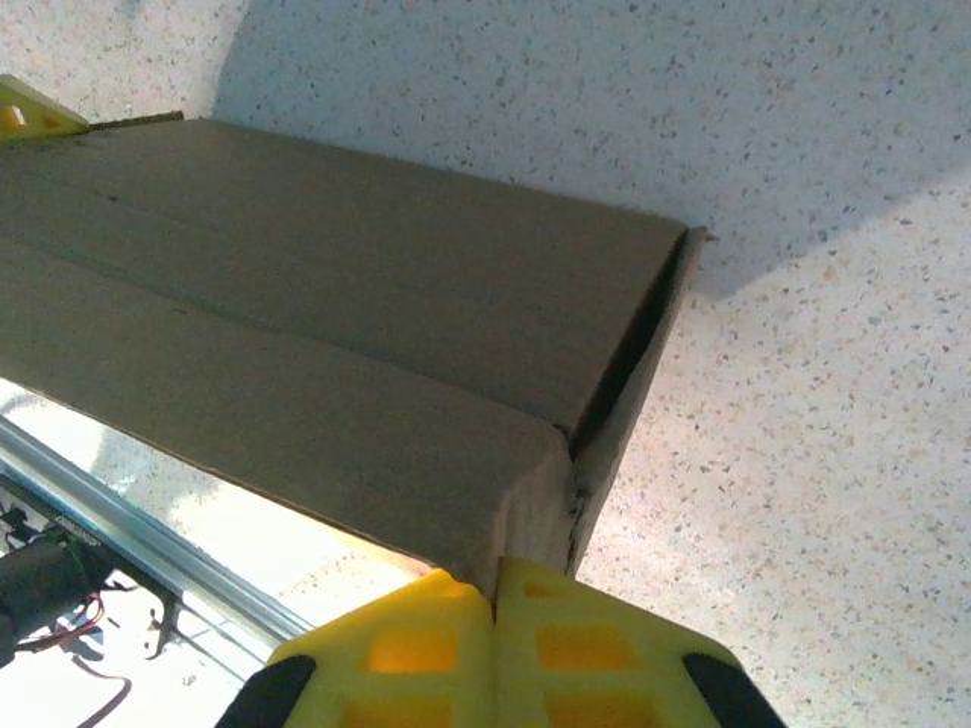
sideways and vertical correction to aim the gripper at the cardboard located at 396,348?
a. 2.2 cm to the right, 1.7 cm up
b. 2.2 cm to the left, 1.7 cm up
b.
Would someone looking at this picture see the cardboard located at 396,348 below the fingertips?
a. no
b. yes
a.
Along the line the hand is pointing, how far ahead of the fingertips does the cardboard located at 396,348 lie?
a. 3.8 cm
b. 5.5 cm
b.
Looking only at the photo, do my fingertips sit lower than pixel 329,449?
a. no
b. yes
b.
